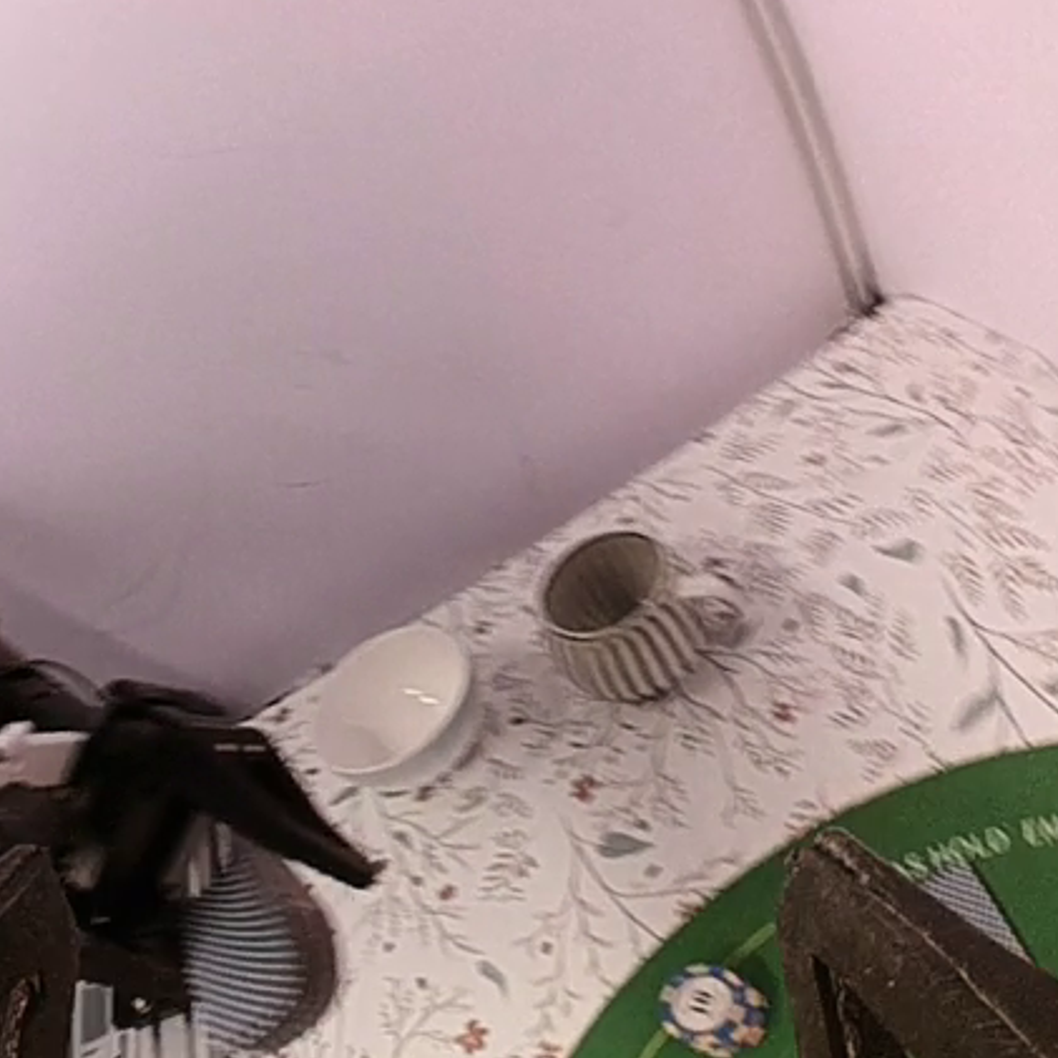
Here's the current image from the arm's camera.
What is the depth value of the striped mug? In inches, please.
18.3 inches
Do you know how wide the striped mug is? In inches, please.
3.6 inches
